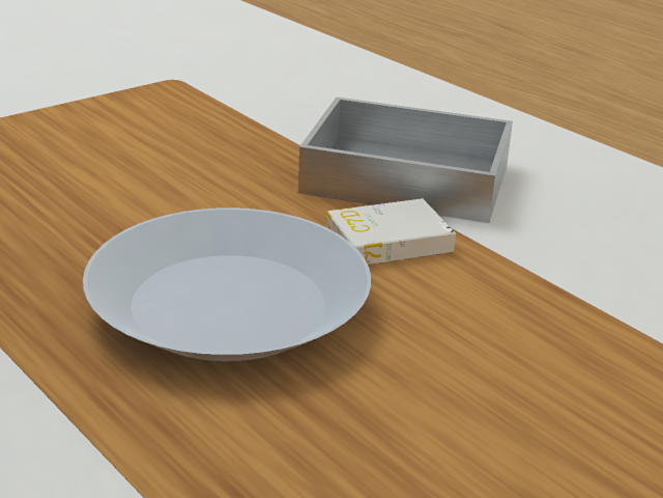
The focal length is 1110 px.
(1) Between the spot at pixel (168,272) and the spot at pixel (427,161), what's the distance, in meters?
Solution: 0.23 m
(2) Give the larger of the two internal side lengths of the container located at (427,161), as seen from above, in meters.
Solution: 0.12 m
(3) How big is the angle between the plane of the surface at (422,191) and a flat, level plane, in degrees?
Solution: 90 deg
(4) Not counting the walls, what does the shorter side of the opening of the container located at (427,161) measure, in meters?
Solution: 0.09 m
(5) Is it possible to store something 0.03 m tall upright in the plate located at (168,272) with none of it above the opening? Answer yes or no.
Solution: no
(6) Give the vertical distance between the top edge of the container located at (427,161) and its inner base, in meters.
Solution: 0.03 m
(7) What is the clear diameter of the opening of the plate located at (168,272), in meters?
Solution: 0.15 m
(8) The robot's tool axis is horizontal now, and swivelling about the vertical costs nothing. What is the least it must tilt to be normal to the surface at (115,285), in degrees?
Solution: 49 deg
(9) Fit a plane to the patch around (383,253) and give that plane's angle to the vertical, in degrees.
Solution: 0 deg
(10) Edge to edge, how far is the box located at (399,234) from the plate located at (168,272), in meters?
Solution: 0.01 m
